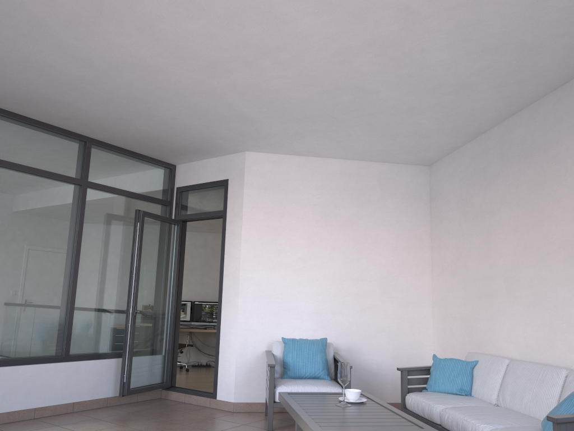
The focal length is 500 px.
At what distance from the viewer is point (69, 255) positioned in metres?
5.22

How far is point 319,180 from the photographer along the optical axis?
5.92 metres

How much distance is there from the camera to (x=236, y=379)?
5.37 meters

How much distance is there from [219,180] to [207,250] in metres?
4.58

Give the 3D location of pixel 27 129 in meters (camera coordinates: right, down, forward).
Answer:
(-2.59, -0.86, 4.97)

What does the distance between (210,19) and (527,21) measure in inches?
77.6

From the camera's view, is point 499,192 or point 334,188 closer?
point 499,192

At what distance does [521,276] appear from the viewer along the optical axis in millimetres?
4270

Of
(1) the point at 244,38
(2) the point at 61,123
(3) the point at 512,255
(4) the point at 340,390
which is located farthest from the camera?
(2) the point at 61,123

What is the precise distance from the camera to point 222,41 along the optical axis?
11.2 ft

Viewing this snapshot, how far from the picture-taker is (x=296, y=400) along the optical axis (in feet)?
11.7

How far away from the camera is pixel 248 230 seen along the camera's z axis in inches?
223

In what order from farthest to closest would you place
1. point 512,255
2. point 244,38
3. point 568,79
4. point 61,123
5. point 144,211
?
point 144,211, point 61,123, point 512,255, point 568,79, point 244,38

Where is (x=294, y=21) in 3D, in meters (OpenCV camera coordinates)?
(0.04, -1.23, 3.15)

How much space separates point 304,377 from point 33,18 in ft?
12.6

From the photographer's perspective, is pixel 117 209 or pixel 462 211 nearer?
pixel 462 211

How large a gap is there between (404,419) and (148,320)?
11.5 ft

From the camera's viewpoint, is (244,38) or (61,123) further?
(61,123)

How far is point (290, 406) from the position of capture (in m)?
3.33

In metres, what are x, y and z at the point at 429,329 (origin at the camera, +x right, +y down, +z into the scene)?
(1.67, 1.33, 5.83)

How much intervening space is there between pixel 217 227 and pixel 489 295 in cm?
589

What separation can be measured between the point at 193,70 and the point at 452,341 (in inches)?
151

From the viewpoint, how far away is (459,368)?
14.6 feet
